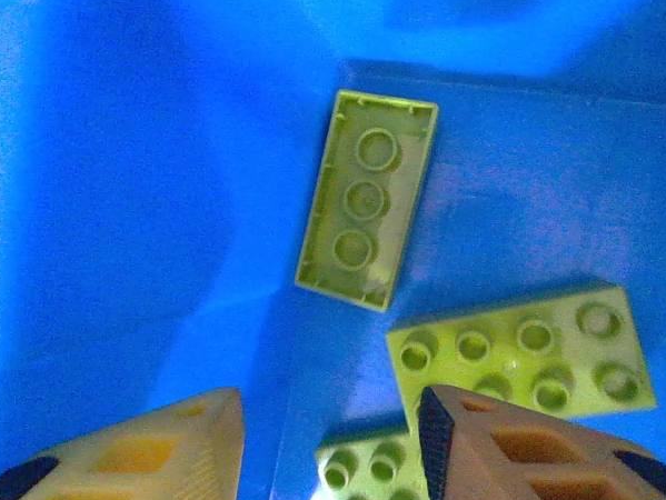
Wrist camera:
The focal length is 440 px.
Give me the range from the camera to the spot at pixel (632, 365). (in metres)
0.112 m from the camera.

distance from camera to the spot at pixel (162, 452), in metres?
I'd estimate 0.070 m.

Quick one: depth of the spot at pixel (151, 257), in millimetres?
It's 82 mm away.

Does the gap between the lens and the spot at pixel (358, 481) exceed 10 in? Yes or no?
No

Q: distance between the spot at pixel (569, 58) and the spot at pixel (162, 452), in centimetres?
Estimated: 12.3 cm.

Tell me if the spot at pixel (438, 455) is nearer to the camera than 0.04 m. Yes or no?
No

